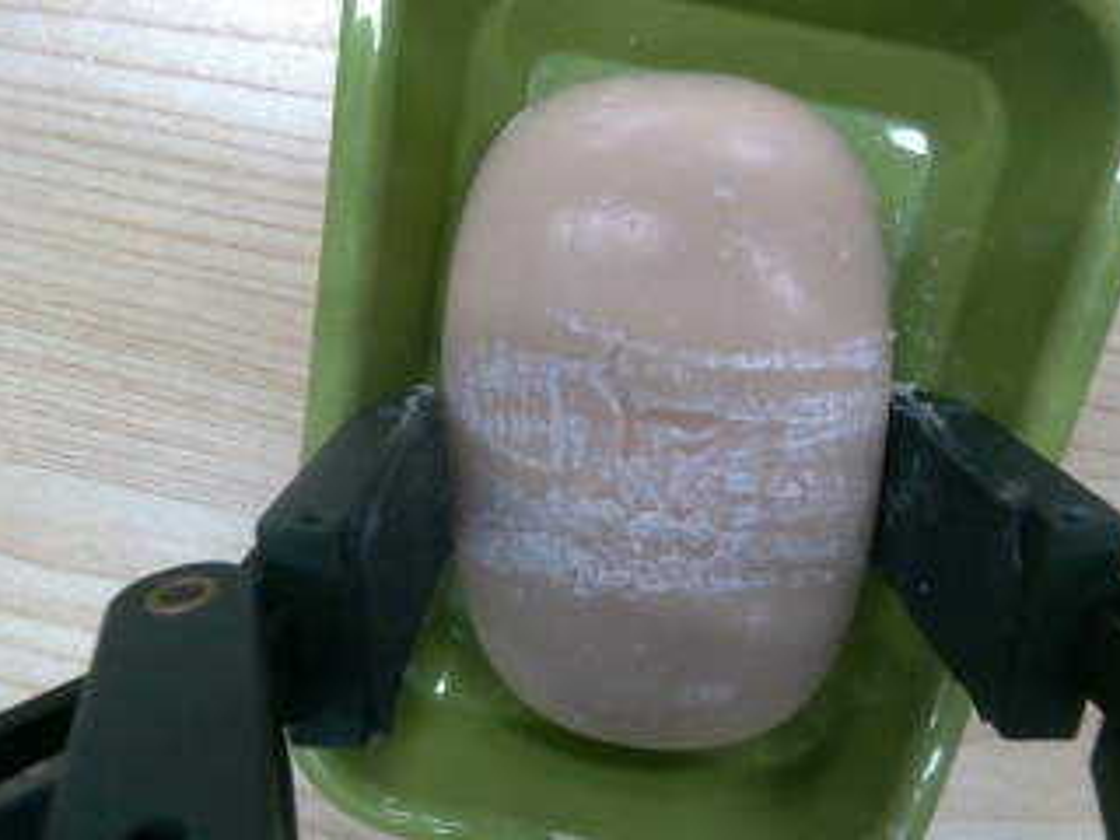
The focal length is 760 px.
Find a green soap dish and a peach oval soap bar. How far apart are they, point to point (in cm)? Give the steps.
Green soap dish: pixel (999, 106), depth ≈ 9.6 cm
Peach oval soap bar: pixel (663, 351), depth ≈ 7.5 cm
Offset across the image ≈ 5.5 cm
Depth offset = 9.6 - 7.5 = 2.1 cm
Total distance = √(offset across the image² + depth offset²) = √(5.5² + 2.1²) = 5.9 cm
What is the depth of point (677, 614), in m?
0.083
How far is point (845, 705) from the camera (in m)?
0.119
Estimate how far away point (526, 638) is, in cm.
8.6
